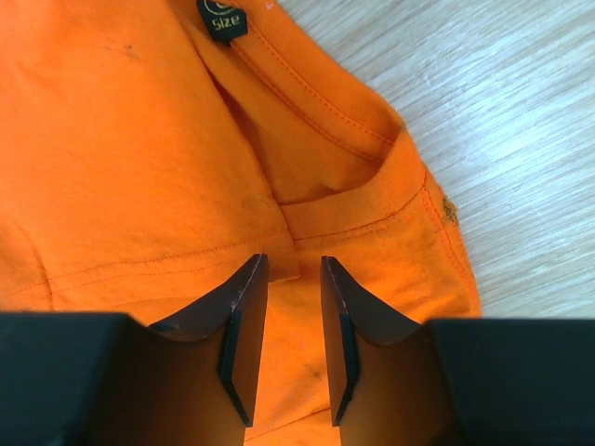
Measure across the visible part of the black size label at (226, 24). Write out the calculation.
Physical size ≈ 1.7 cm
Endpoints: (202, 18), (248, 30)
Size in pixels = √((248 - 202)² + (30 - 18)²) = 48 px
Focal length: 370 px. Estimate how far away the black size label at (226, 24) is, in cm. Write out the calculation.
Distance from the camera = focal length · physical size / size in pixels = 370 · 1.7 / 48 = 13.1 cm
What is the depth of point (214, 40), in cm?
13.1
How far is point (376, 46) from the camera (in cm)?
12.8
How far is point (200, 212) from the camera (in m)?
0.158
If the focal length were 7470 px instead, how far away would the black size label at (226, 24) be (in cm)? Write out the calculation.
Distance from the camera = focal length · physical size / size in pixels = 7470 · 1.7 / 48 = 264.6 cm
